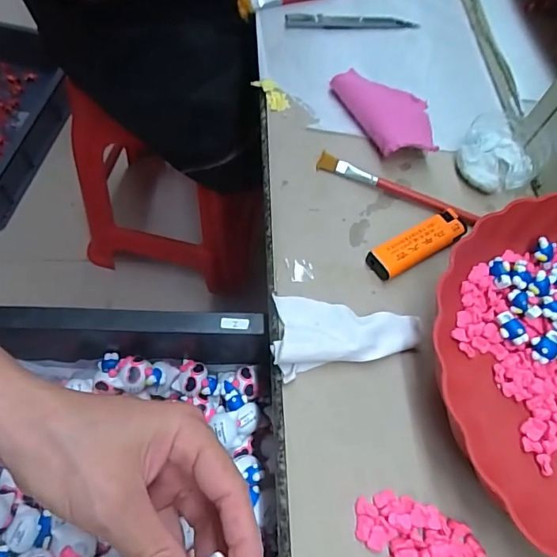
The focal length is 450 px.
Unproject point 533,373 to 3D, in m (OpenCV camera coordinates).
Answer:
(0.163, 0.061, 0.290)

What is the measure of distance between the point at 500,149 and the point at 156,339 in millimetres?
325

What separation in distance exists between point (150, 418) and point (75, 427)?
0.031 metres

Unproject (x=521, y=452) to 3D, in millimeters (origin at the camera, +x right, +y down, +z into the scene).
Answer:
(145, 104, 270)

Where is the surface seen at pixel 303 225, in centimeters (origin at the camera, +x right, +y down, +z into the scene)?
(1.8, -3.9, 33.3)

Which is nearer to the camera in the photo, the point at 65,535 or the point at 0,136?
the point at 65,535

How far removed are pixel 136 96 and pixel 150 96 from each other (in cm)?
2.0

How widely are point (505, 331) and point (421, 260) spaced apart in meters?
0.072

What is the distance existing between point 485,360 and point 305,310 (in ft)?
0.399

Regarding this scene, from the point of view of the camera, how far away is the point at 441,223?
33.4 centimetres

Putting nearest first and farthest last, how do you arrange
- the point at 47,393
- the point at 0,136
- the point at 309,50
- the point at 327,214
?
the point at 47,393 < the point at 327,214 < the point at 309,50 < the point at 0,136

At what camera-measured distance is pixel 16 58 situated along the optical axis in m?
1.305

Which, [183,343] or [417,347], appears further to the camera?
[183,343]

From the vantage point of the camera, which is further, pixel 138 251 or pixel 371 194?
pixel 138 251

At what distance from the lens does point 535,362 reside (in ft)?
0.957

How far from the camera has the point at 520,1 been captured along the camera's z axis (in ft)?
1.561

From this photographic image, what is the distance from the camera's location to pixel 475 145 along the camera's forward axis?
1.243 feet

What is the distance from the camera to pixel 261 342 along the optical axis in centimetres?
35.9

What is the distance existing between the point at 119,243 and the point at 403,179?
2.569 feet

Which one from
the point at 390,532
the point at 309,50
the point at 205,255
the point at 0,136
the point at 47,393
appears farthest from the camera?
the point at 0,136

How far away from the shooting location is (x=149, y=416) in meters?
0.206

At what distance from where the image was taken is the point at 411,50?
0.455 m

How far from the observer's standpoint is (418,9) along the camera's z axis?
0.487m
